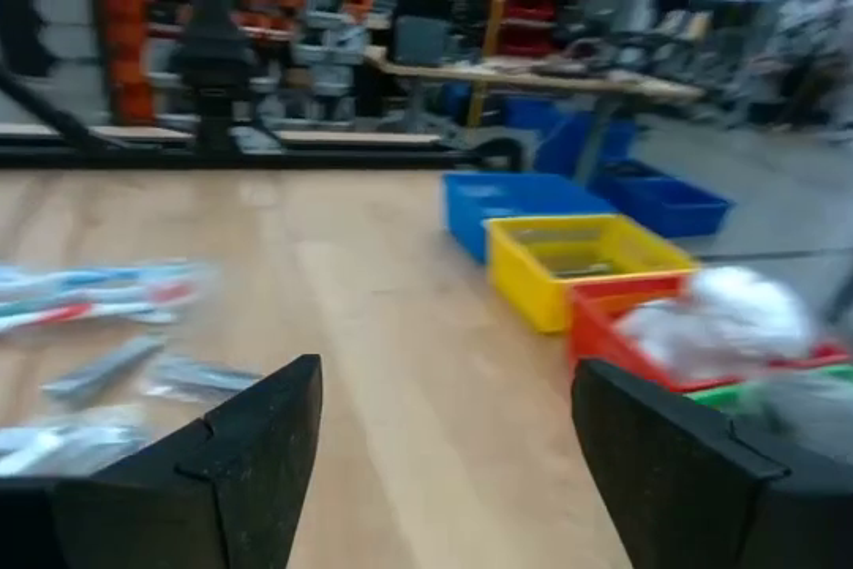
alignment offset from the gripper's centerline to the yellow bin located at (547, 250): Right by 5 inches, down by 3 inches.
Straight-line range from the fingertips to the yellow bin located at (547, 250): 16 inches.
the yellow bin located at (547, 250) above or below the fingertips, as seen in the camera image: Above.
